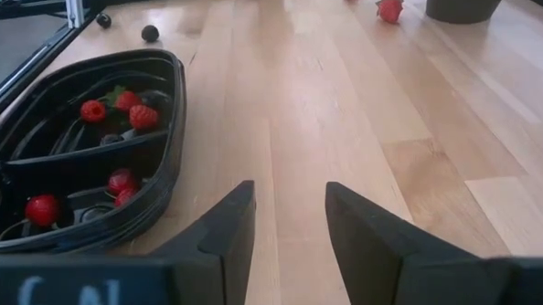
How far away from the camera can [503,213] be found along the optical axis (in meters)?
0.197

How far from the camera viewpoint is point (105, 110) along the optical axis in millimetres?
312

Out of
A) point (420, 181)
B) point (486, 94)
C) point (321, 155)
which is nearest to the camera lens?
point (420, 181)

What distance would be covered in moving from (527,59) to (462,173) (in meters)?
0.199

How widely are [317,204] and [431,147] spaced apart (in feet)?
0.362

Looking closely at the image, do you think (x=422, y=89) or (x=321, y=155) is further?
(x=422, y=89)

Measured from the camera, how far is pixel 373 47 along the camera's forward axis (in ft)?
1.216

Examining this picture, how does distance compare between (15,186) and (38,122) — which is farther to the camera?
(38,122)

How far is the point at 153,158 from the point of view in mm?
237

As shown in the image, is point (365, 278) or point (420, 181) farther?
point (420, 181)

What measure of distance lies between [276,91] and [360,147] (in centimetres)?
11.7

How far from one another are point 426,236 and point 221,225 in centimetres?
4.7

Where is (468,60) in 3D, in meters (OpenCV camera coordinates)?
(0.218, -0.102, 0.328)

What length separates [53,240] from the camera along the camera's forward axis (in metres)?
0.151

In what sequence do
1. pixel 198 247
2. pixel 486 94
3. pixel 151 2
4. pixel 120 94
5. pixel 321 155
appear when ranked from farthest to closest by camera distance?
pixel 151 2
pixel 120 94
pixel 486 94
pixel 321 155
pixel 198 247

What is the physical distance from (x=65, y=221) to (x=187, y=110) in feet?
0.499

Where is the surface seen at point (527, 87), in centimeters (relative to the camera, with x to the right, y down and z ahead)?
(24.6, -6.3, 28.5)

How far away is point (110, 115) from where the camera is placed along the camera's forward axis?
12.26 inches

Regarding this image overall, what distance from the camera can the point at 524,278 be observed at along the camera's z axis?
0.118 ft

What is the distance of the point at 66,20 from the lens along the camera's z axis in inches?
22.59

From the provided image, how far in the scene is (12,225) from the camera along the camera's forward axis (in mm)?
211

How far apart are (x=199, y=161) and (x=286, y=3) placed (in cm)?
37.3

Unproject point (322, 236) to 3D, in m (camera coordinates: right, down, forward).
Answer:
(0.034, 0.056, 0.199)
